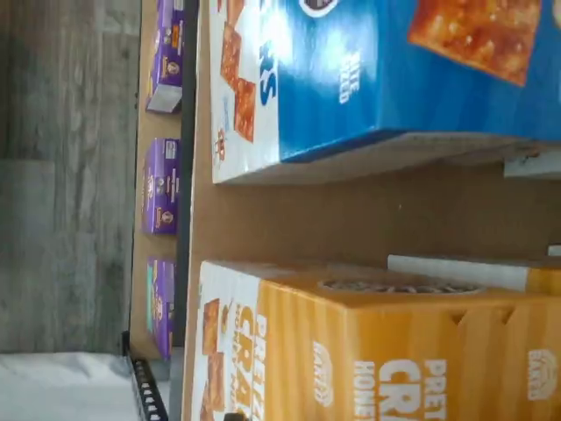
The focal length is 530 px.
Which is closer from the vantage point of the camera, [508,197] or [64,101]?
[508,197]

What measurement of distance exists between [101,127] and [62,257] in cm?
25.0

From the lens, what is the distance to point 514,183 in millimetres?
411

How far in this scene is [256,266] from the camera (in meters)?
0.275

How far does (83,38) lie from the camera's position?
0.991m

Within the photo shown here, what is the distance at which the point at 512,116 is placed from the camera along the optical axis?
0.455 feet

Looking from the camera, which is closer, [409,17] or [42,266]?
[409,17]

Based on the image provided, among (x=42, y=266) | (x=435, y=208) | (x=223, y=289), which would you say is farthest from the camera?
(x=42, y=266)

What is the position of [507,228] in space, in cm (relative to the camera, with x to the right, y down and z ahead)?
(16.8, 0.6, 40.6)

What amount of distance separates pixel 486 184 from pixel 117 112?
0.789 m

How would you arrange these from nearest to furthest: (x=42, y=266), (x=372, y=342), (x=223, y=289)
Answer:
(x=372, y=342)
(x=223, y=289)
(x=42, y=266)

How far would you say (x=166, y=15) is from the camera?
77.0cm

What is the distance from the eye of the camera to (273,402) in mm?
176

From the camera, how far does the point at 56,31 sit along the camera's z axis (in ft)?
3.199

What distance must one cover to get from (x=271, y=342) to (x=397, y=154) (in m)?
0.080

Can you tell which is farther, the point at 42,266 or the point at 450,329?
the point at 42,266

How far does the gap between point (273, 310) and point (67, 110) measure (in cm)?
92.2

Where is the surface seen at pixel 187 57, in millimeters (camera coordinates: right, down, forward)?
(-72, -116, 379)

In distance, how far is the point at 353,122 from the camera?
0.146 m

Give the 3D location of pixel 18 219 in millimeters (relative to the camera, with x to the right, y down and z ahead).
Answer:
(-480, -1, 950)

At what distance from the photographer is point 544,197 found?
16.56 inches

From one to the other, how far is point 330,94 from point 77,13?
0.982 meters

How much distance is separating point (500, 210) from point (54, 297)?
826 millimetres
